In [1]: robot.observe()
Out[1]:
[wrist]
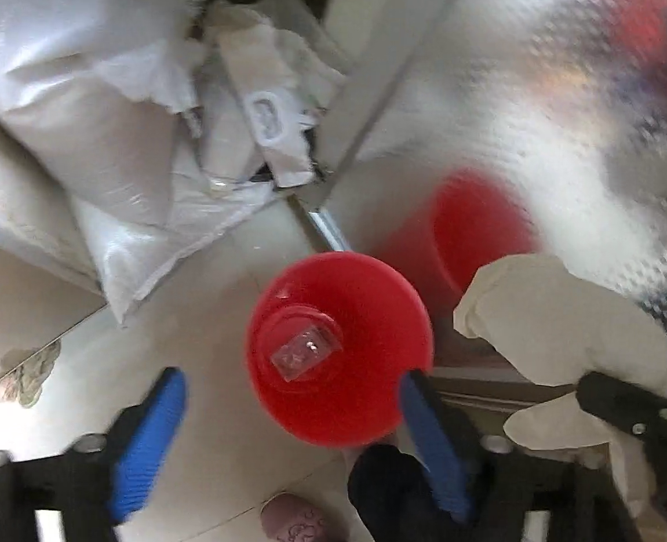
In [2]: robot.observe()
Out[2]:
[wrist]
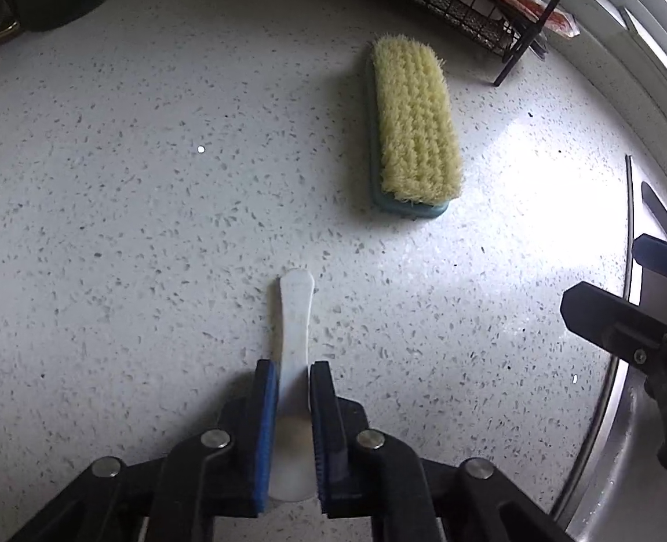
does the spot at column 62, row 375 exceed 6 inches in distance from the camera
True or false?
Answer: False
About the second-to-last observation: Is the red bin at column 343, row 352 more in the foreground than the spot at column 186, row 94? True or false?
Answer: False
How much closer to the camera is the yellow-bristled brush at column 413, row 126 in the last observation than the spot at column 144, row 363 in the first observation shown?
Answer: 15.7 inches
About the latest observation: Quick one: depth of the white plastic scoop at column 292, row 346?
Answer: About 4.9 inches
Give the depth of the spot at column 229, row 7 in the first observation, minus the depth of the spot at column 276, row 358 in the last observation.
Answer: 5.6 inches
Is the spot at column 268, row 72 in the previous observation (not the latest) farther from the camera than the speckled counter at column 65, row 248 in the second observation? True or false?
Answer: True
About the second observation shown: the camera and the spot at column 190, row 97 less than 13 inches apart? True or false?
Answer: True
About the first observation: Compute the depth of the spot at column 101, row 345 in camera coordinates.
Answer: About 20.3 inches
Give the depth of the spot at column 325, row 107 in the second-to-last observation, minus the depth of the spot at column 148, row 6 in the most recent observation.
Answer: 9.2 inches
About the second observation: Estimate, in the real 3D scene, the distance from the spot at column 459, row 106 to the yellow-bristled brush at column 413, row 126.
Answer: About 2.7 inches
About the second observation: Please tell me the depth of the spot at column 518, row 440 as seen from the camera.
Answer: About 5.4 inches
